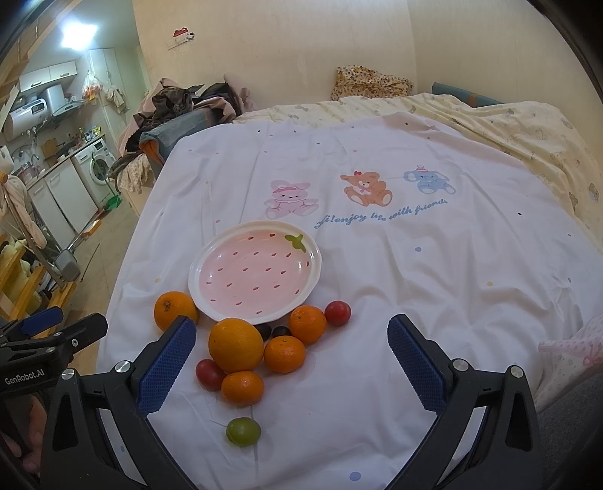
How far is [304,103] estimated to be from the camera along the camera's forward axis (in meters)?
1.450

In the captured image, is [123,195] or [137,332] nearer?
[137,332]

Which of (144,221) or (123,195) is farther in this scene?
(123,195)

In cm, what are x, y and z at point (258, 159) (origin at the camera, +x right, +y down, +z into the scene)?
(-9.5, -25.8, 61.6)

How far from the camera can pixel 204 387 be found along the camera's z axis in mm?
213

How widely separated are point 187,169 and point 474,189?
0.717 meters

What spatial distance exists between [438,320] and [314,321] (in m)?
0.151

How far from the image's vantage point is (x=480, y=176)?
1.377ft

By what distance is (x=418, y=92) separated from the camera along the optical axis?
1.345m

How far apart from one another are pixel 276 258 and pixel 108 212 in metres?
2.605

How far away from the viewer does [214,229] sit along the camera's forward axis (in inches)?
17.00

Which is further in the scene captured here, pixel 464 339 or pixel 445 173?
pixel 445 173

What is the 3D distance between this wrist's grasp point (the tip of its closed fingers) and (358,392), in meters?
0.132

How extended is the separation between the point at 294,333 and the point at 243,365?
0.069 metres

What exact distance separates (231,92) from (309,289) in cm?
141.1

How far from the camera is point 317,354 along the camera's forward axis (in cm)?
23.4

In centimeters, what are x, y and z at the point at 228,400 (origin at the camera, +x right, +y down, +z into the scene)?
(-6.4, 14.9, 19.2)

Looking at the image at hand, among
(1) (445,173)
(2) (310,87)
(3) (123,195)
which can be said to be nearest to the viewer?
(1) (445,173)

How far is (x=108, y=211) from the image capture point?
1966 millimetres

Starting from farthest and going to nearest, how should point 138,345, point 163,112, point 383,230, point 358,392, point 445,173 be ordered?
1. point 163,112
2. point 445,173
3. point 383,230
4. point 138,345
5. point 358,392

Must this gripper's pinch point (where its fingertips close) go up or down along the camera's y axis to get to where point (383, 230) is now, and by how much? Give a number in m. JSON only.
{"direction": "up", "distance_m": 0.070}

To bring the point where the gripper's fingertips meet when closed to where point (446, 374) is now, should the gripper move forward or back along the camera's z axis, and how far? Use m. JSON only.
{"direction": "back", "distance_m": 0.072}

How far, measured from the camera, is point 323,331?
248 millimetres

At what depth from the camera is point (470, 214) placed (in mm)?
337

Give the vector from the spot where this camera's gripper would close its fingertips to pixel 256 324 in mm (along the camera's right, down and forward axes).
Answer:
(-43, 50, 132)

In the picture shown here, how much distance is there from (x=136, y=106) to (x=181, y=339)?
371.0 centimetres

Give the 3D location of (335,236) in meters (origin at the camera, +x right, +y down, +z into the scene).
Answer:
(0.069, -0.023, 0.373)
